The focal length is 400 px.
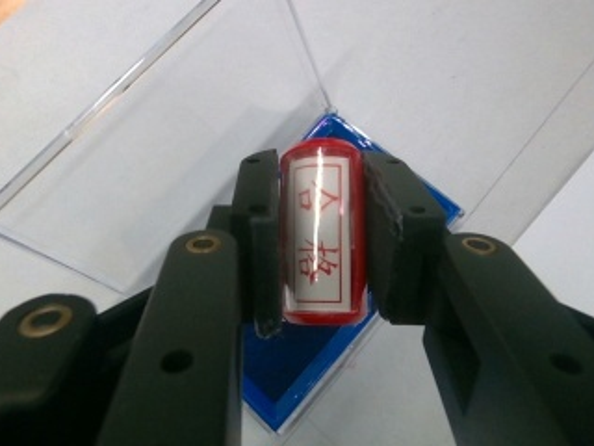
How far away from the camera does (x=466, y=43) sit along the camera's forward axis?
9.11 inches

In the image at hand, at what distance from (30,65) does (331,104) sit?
190mm

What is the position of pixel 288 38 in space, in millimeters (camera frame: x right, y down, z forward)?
(-5, -110, 239)

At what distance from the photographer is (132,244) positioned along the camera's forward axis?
0.212 m

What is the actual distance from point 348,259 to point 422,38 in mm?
186

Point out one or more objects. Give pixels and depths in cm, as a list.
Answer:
- red stamp [322, 244]: 10.1 cm

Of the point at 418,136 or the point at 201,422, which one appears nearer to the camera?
the point at 201,422

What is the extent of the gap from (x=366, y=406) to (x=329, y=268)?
4.58 inches

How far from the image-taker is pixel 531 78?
223mm

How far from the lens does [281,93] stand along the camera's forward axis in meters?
0.230

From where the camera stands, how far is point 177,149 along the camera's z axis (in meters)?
0.224

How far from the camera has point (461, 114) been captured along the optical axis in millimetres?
221

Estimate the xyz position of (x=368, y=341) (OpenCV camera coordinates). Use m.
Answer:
(0.035, 0.057, 0.195)

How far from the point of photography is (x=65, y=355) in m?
0.055

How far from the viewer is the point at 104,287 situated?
8.18 inches

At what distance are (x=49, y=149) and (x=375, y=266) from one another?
0.109 m

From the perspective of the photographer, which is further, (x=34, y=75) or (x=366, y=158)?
(x=34, y=75)

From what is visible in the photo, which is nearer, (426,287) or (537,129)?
(426,287)
